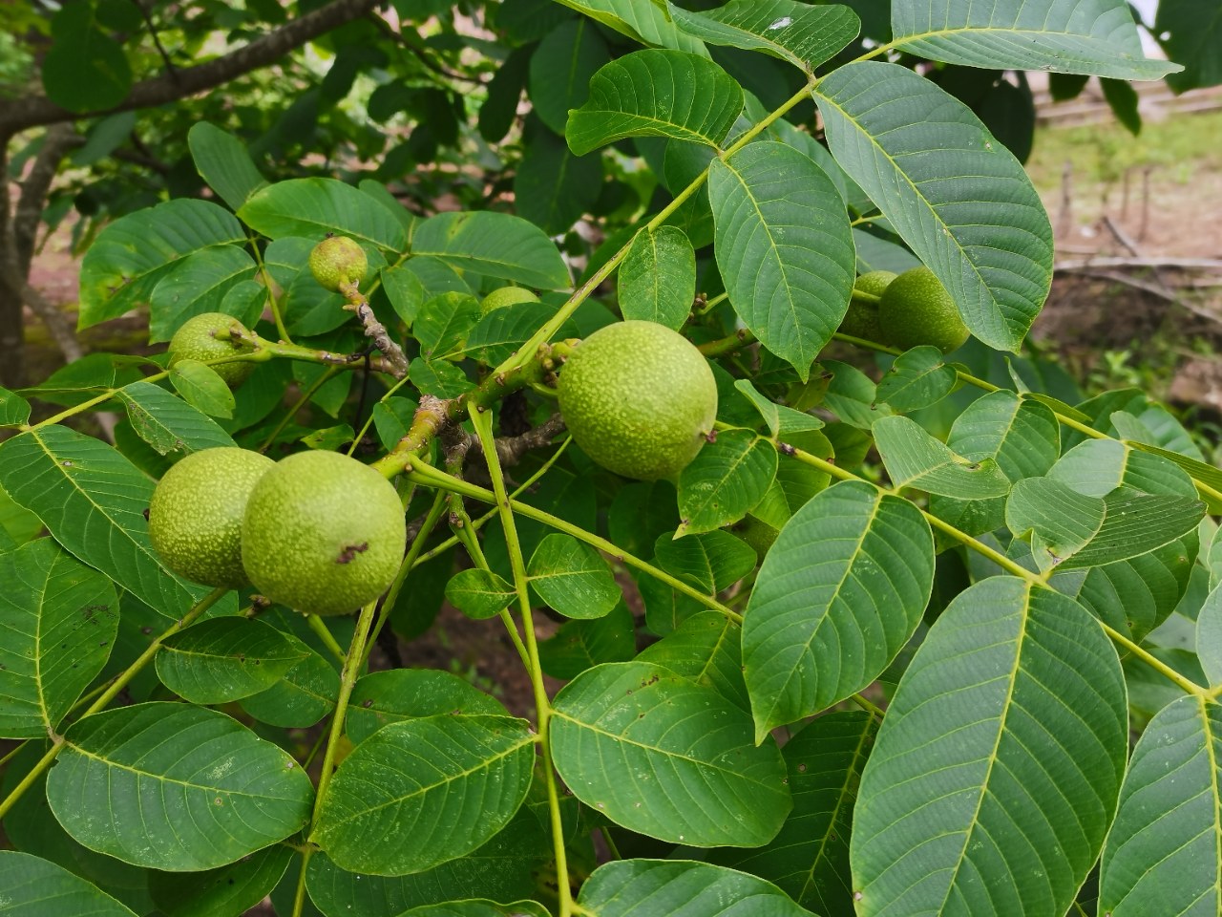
Q: From the camera's point of view, which is nearer: point (268, 299) or the green leaf at (945, 193)?
[A] the green leaf at (945, 193)
[B] point (268, 299)
A: [A] the green leaf at (945, 193)
Q: How far would I have to move to get from the green leaf at (945, 193) to the green walnut fruit at (323, 533) in a straight line?
[A] 12 centimetres
[B] 37 centimetres
[C] 21 centimetres
A: [C] 21 centimetres
Q: Depth to the leaf stem at (1008, 568), please.
[A] 32 centimetres
[B] 50 centimetres
[C] 21 centimetres
A: [A] 32 centimetres
Q: Does the green walnut fruit at (323, 533) or point (879, 133) sit farther from the camera?
[A] point (879, 133)
[B] the green walnut fruit at (323, 533)
A: [A] point (879, 133)
